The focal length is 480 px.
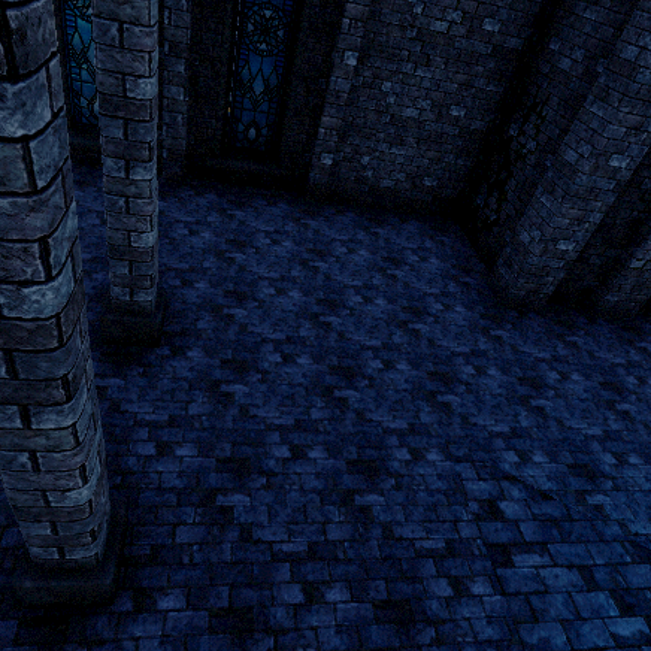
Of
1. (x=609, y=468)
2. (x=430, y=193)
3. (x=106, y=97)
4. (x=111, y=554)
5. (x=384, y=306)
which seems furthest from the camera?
(x=430, y=193)

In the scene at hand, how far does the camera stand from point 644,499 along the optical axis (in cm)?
633

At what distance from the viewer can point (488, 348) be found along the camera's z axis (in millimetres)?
7936

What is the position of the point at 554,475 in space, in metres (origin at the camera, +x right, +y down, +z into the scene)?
(2.90, 1.89, 6.28)

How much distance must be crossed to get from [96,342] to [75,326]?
4146mm

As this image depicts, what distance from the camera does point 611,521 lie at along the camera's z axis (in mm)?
5956

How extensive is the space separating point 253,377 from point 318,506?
191cm

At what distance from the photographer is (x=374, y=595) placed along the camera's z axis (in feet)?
15.3

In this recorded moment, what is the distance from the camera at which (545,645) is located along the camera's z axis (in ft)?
15.5

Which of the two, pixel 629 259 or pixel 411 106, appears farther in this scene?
pixel 411 106

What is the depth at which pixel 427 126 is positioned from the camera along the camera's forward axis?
9741 millimetres

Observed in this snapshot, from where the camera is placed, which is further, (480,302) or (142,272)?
(480,302)

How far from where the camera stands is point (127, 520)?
4455 millimetres

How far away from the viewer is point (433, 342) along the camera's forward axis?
773 cm

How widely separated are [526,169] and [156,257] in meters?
7.01

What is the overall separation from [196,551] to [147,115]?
13.6ft

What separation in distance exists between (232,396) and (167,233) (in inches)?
149

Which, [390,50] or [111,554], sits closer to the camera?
[111,554]

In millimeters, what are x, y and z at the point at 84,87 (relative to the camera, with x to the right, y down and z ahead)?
(-4578, -4529, 8706)

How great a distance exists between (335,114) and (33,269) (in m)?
8.43

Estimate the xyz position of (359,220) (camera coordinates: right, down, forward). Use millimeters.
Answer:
(715, -2296, 10275)

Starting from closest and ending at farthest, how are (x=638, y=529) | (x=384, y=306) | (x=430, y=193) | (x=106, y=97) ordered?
(x=106, y=97), (x=638, y=529), (x=384, y=306), (x=430, y=193)

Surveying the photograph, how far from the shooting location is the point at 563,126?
26.6 ft
